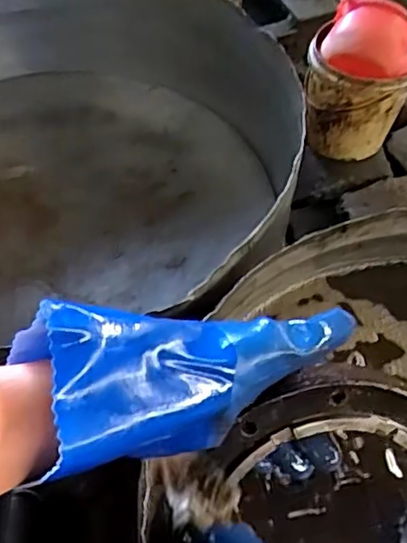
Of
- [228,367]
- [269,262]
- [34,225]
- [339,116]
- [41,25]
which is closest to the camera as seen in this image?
[228,367]

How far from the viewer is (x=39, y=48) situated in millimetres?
929

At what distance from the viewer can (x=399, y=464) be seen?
1.779 ft

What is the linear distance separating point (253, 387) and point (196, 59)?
0.660 metres

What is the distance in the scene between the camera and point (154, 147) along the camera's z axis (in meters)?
0.882

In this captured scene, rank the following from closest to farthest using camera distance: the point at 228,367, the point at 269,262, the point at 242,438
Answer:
the point at 228,367 → the point at 242,438 → the point at 269,262

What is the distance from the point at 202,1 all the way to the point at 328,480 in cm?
64.2

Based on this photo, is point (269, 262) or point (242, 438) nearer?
point (242, 438)

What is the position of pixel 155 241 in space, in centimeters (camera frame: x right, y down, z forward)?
(-6.2, -3.9, 79.6)

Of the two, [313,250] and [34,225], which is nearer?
[313,250]

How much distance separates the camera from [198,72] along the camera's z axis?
941 mm

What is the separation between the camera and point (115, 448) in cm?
34.3

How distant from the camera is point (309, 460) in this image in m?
0.471

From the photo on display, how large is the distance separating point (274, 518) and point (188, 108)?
60.3 centimetres

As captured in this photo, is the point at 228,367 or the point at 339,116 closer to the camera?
the point at 228,367

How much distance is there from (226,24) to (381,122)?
1.016 ft

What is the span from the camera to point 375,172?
1.085 meters

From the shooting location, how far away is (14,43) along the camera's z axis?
0.909m

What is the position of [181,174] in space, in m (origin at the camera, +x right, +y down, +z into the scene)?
(-0.031, -0.134, 0.864)

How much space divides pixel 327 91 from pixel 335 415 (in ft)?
2.186

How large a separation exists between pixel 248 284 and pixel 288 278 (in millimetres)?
72

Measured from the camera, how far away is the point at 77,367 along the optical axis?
326 millimetres

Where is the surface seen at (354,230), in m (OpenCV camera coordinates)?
(0.143, -0.039, 0.603)
